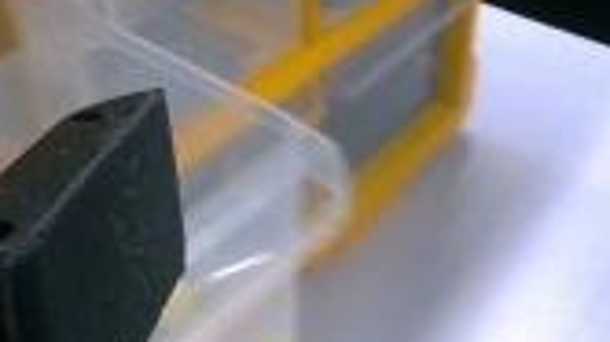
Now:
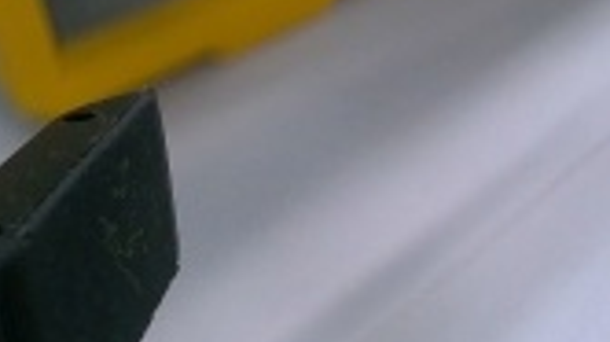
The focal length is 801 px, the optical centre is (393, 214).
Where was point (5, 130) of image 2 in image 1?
out of view
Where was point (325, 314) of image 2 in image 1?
out of view
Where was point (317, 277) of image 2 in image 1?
out of view
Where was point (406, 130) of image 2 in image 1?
out of view
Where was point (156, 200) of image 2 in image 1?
on the gripper
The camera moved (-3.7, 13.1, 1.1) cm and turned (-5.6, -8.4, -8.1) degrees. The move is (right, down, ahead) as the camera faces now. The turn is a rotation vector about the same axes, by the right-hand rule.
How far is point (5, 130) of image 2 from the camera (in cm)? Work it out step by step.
Match in image 1: out of view, so can't triangulate
Estimated depth ≈ 27.0 cm
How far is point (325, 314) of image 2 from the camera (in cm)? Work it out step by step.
Match in image 1: out of view, so can't triangulate
Estimated depth ≈ 22.9 cm
